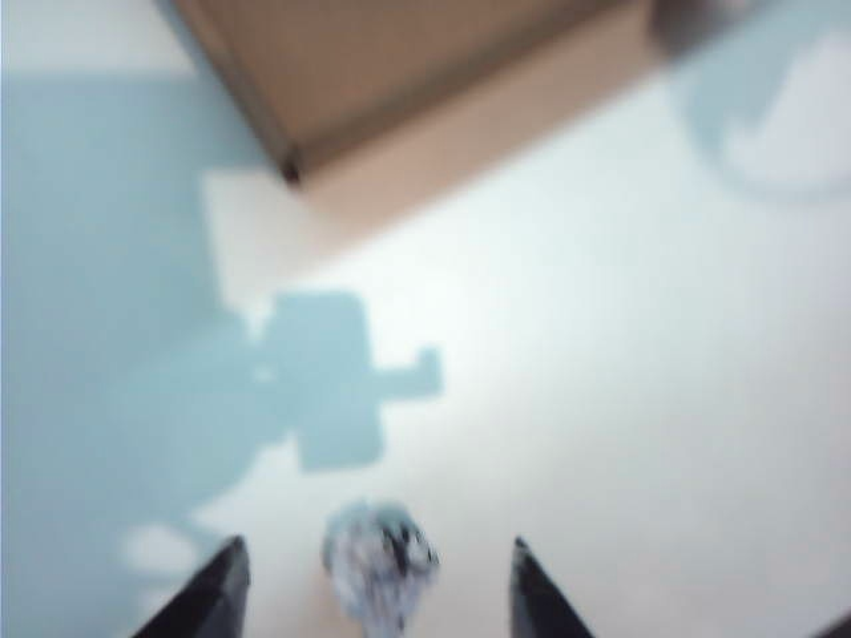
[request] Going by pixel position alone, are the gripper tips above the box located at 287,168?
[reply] No.
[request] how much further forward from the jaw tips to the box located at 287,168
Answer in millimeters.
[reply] 145 millimeters in the pointing direction.
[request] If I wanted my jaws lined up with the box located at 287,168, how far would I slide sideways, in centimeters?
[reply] About 4.4 centimeters left, I think.
